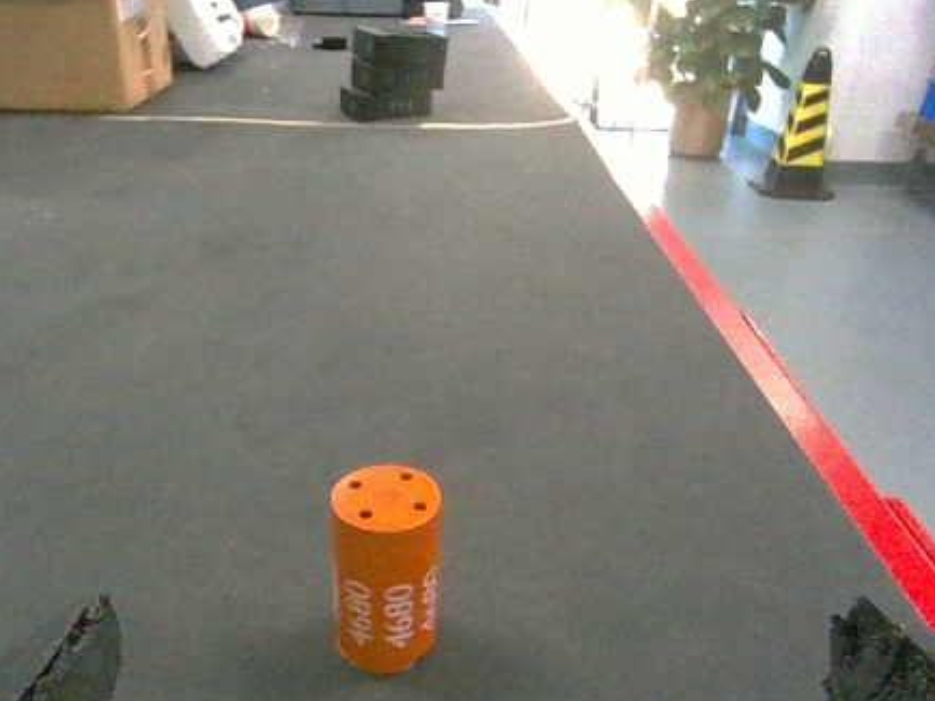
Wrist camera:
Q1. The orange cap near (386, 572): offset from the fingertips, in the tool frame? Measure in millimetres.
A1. Go 12 millimetres left, 150 millimetres down and 192 millimetres forward.

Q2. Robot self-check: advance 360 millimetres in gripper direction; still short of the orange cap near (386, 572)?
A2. no

